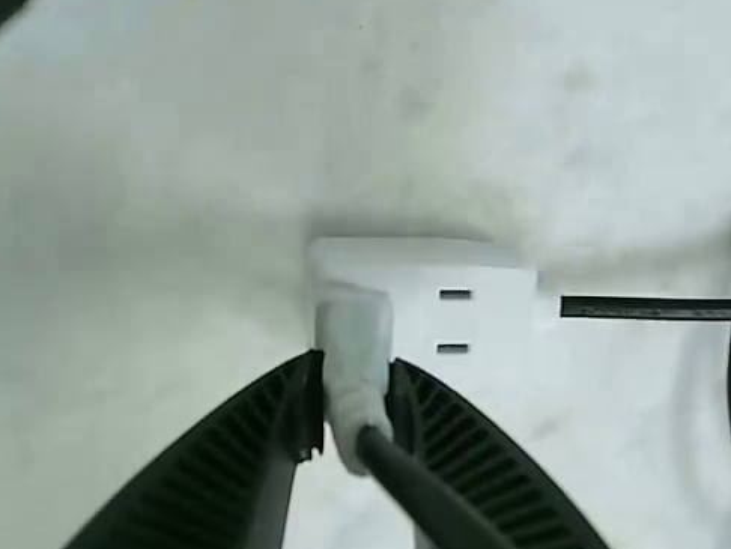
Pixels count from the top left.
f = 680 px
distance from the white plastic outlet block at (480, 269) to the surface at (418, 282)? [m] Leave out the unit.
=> 0.013
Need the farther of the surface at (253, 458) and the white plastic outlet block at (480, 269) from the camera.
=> white plastic outlet block at (480, 269)
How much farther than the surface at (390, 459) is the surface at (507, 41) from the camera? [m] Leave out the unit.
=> 0.057
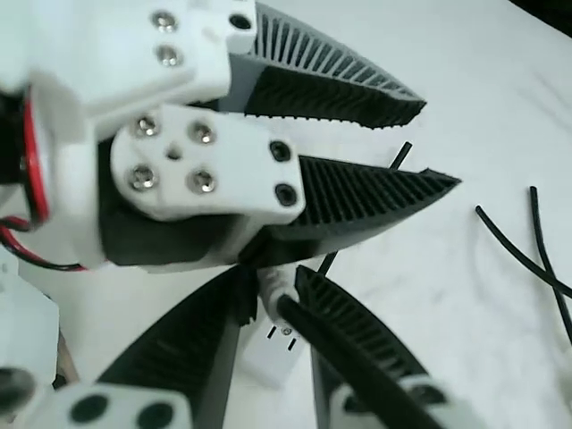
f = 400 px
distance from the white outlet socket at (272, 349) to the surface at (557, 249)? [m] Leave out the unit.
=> 0.192
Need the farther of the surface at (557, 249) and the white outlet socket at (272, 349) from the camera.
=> surface at (557, 249)
